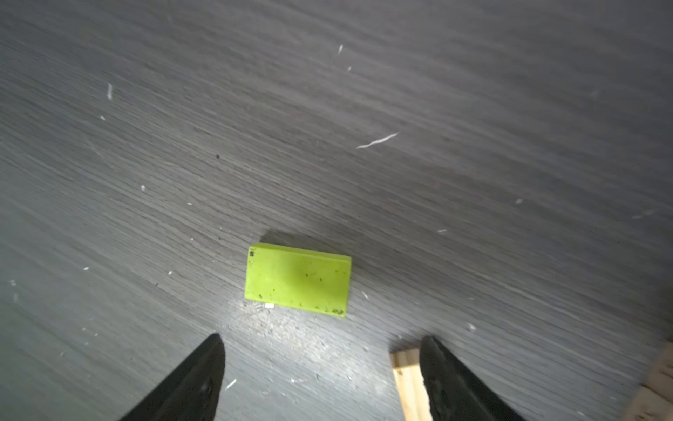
Determine the length of the lime green block seen at <298, 278>. No need to be exact.
Answer:
Approx. 59 mm.
How wide should I open the fingers to get around the lime green block seen at <298, 278>? No need to be exact.
Answer:
Approx. 31 mm.
